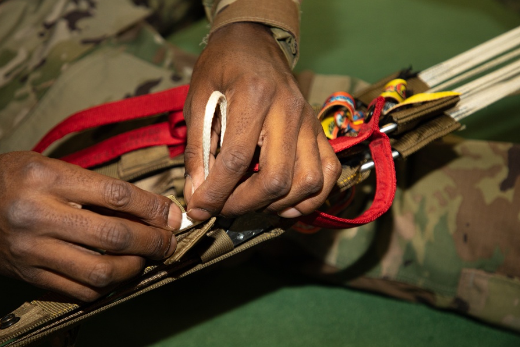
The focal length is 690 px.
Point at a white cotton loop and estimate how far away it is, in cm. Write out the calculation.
Pixel: (208, 124)
Opposite edges: (205, 178), (218, 91)
Span in pixels = sqrt((218 - 205)^2 + (178 - 91)^2) = 88 px
Real span: about 5.8 cm
Depth = focal length * real span / span in pixels = 690 * 5.8 / 88 = 45.5 cm
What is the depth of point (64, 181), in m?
0.436
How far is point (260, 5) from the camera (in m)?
0.552
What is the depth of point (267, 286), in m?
0.660
